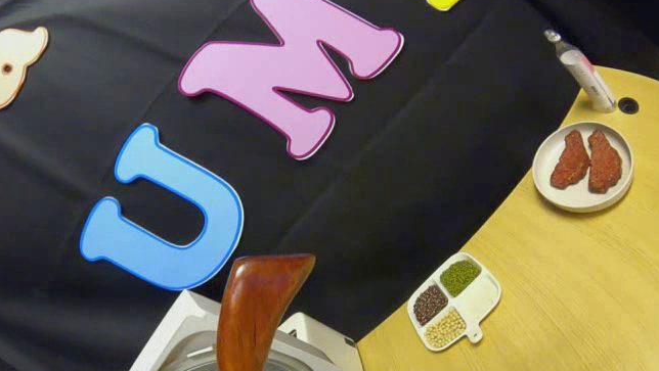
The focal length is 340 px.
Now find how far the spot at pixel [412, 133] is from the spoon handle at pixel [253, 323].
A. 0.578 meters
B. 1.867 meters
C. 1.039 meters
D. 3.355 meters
A
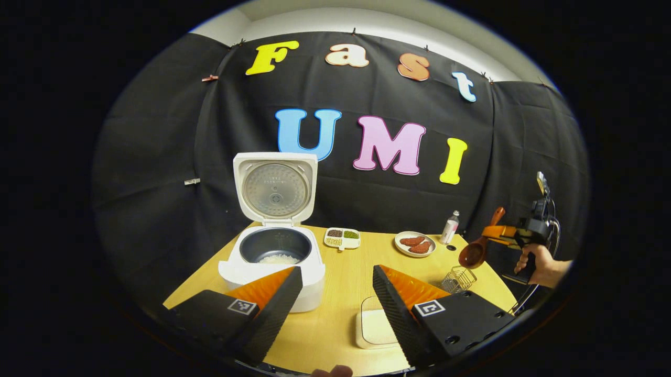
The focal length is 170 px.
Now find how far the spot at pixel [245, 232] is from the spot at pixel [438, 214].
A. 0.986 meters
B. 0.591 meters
A
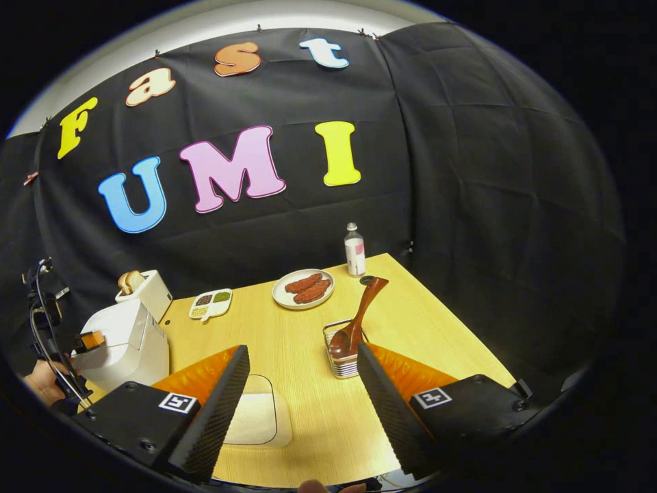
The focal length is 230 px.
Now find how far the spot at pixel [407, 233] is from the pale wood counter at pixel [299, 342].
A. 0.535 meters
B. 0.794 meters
B
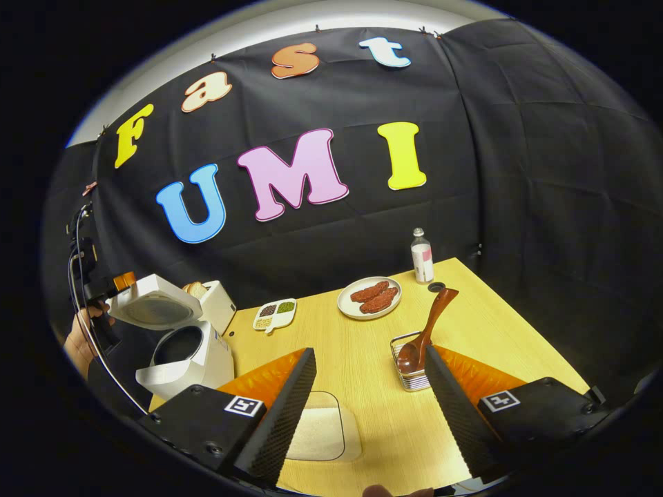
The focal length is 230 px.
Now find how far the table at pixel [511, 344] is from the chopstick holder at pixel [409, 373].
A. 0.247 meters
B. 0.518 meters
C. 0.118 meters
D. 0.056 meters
A
